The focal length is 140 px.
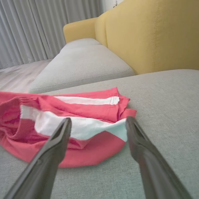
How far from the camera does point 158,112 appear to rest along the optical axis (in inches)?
10.35

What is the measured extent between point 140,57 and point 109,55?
287 millimetres

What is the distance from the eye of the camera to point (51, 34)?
3398 millimetres

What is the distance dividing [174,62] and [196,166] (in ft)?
1.77

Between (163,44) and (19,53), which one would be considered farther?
(19,53)

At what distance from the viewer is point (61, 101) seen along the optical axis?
0.814ft

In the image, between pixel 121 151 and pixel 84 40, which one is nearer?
pixel 121 151

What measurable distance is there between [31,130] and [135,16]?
28.07 inches

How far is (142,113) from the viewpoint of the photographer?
10.46 inches

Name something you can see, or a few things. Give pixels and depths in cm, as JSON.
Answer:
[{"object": "yellow backrest", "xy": [162, 36], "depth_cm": 56.1}]

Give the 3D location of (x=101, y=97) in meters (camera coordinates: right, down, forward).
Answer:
(0.003, -0.005, 0.291)

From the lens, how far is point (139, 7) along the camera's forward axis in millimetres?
643

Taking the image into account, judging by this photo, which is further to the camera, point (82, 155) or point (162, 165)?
point (82, 155)

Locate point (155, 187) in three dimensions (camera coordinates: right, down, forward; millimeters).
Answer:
(26, 41, 60)

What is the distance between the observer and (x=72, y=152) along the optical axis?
186 millimetres

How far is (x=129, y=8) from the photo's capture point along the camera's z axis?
76.7 cm

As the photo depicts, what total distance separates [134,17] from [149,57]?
9.44 inches

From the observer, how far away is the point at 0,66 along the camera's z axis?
3.51 meters
